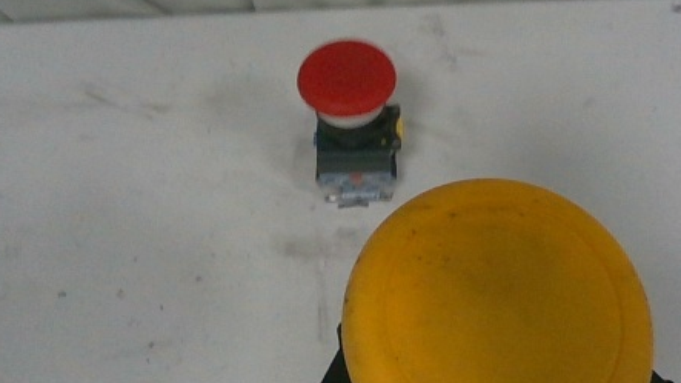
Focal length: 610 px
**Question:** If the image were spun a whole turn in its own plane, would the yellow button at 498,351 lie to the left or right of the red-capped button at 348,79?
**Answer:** right

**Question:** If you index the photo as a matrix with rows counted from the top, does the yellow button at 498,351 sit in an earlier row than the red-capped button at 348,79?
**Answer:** no

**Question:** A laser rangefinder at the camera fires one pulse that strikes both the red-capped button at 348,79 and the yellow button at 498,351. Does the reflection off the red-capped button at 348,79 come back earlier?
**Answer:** no

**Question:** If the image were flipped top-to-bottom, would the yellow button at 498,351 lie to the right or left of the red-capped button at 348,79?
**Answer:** right

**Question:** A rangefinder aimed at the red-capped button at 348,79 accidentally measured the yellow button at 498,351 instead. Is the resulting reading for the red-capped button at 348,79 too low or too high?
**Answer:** too low

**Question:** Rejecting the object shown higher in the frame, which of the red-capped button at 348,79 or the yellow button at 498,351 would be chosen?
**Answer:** the yellow button

